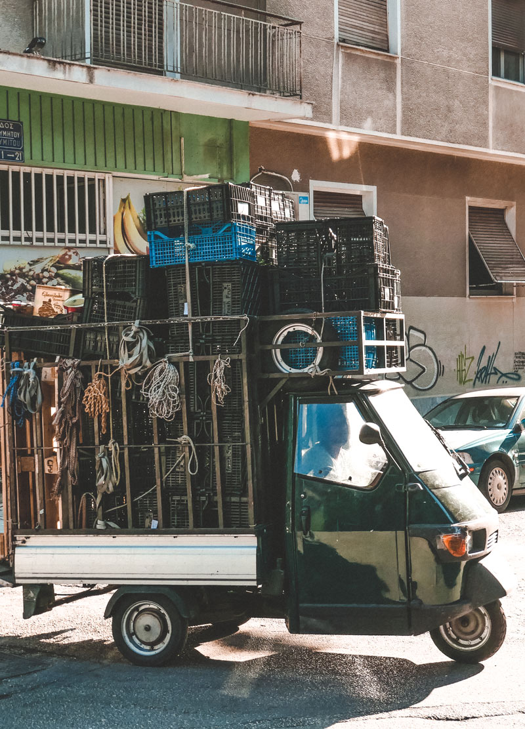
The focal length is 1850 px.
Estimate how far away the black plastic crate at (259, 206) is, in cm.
1353.1
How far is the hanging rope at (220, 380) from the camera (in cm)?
1133.6
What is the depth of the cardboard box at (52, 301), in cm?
1439.8
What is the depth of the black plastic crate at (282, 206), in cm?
1457.0
